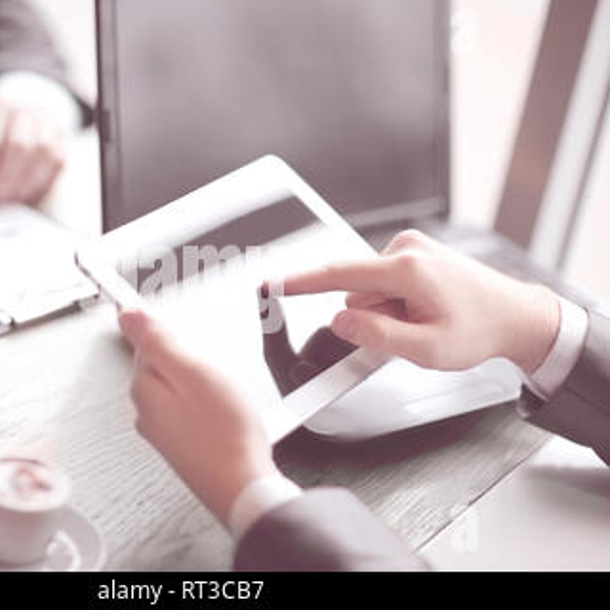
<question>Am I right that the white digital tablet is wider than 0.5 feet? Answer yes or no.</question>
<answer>yes</answer>
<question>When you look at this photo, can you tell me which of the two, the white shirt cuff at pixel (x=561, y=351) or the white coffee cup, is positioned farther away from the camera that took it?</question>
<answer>the white shirt cuff</answer>
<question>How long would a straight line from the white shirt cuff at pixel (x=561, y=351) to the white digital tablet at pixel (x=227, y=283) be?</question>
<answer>0.9 feet</answer>
